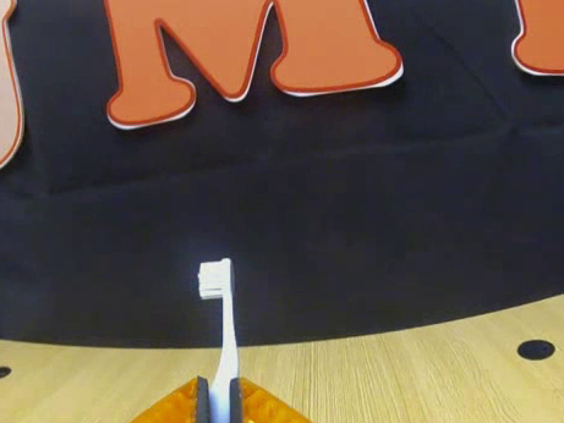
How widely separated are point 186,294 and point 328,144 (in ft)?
0.944

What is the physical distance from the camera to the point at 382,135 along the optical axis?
0.408 m

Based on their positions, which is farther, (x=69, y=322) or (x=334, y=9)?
(x=69, y=322)

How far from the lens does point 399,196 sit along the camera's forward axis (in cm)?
43.8

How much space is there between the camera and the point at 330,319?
517mm

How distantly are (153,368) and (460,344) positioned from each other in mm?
427

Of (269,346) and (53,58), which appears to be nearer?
(53,58)

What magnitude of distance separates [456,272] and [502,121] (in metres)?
0.224

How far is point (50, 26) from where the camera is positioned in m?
0.356

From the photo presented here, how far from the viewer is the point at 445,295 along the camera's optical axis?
497mm

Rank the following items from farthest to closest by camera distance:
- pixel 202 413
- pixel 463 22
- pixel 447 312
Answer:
pixel 447 312 → pixel 463 22 → pixel 202 413

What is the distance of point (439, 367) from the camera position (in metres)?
0.421

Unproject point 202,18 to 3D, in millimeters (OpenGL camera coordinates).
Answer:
(-74, 228, -356)

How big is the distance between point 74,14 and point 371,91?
1.148 ft

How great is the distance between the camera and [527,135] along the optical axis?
39.6 cm

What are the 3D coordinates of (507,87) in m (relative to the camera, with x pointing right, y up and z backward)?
(0.266, 0.157, -0.375)

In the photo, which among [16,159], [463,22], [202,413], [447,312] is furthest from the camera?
[447,312]

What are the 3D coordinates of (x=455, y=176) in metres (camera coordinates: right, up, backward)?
(0.205, 0.045, -0.425)

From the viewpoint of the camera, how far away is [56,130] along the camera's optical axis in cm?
41.2

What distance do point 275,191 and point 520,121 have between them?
31.3 cm

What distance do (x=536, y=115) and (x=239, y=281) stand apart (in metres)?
0.446

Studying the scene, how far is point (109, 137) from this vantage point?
415 mm

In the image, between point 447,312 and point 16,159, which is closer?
point 16,159
